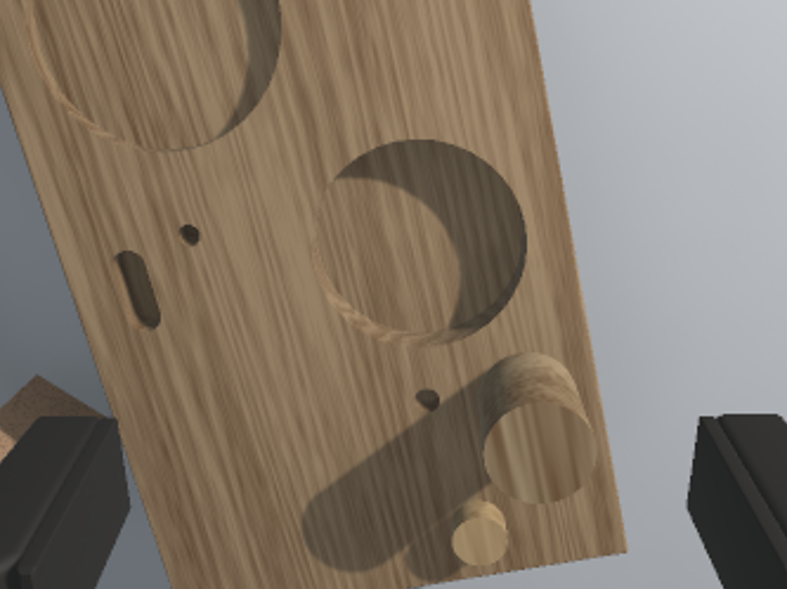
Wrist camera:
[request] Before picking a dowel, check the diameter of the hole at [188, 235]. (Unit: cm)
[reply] 0.5
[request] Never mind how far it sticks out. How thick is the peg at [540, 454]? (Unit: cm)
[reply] 2.2
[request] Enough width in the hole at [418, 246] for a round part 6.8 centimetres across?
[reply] No.
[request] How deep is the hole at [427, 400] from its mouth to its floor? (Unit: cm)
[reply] 0.6
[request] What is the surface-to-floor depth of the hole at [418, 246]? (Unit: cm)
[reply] 1.0
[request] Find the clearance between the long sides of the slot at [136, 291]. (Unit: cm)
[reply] 0.8
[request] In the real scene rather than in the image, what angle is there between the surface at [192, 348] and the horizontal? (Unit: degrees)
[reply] 0
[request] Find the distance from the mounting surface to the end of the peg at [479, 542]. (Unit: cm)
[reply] 0.7
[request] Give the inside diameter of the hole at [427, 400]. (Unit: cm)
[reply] 0.6
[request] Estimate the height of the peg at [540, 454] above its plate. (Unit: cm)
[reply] 2.6
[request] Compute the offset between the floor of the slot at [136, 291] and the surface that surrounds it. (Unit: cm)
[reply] 0.8
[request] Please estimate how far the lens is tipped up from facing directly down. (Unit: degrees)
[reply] 19
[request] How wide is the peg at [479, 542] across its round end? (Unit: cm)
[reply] 1.3
